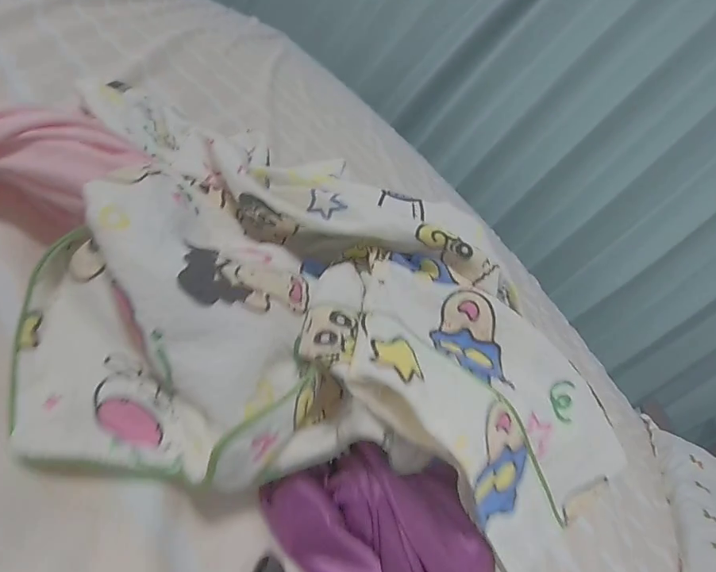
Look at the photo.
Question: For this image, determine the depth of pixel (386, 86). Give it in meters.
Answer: That's 1.483 meters.

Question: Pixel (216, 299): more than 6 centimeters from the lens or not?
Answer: yes

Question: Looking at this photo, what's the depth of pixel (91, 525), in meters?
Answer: Estimated at 0.108 meters.

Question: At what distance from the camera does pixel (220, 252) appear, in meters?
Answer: 0.169 meters from the camera.

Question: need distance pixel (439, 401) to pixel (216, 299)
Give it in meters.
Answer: They're about 0.091 meters apart.

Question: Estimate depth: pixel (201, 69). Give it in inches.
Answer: Around 20.7 inches.

